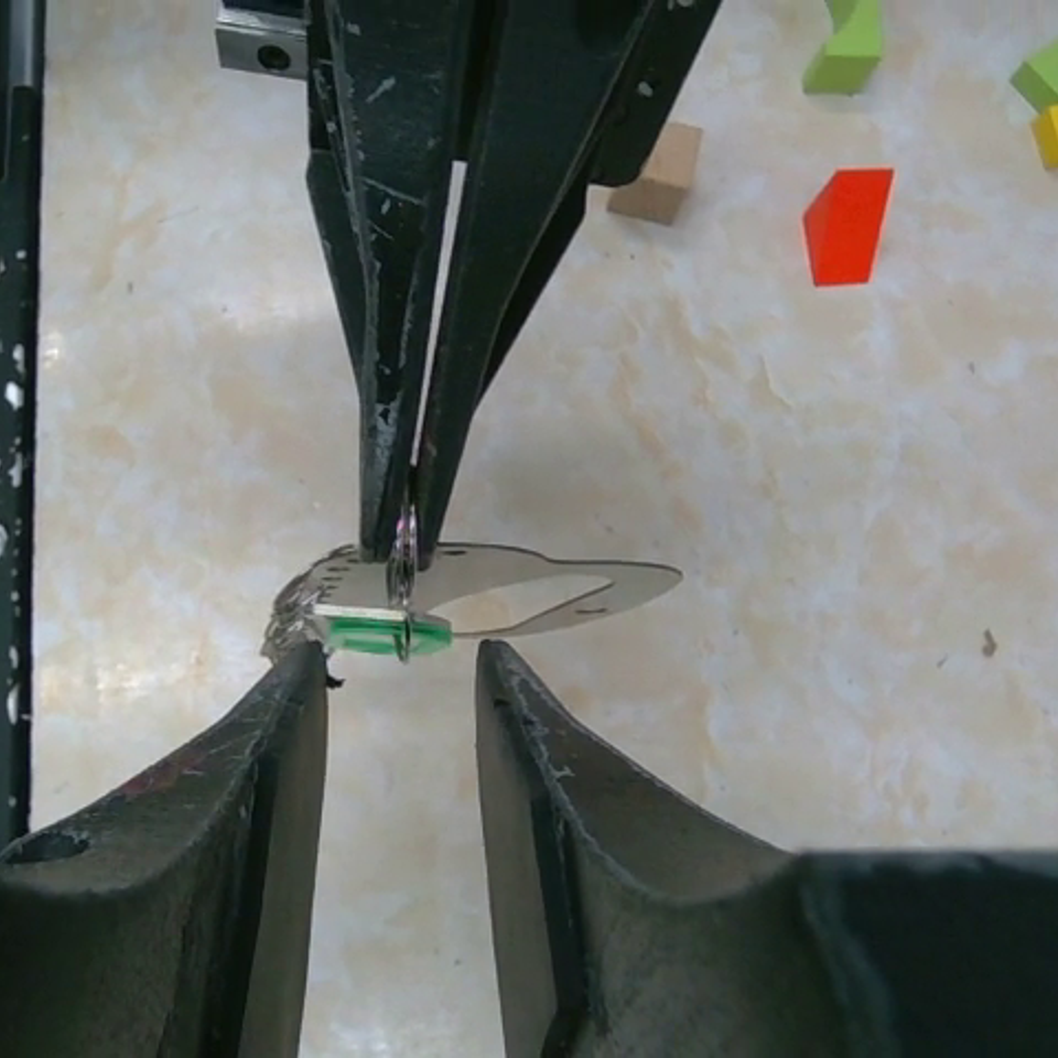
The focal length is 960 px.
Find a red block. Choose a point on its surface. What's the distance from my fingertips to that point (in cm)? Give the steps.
Where the fingertips would meet: pixel (402, 667), depth ≈ 14.9 cm
Red block: pixel (845, 210), depth ≈ 39.8 cm
Forward = object depth - fingertip depth = 39.8 - 14.9 = 24.9 cm
Right of the fingertips ≈ 17.9 cm
Down from the fingertips ≈ -15.7 cm
Straight-line distance = √(forward² + right² + down²) = √(24.9² + 17.9² + (-15.7)²) = 34.5 cm
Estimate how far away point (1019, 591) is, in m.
0.389
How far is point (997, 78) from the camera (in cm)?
44.3
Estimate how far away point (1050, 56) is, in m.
0.430
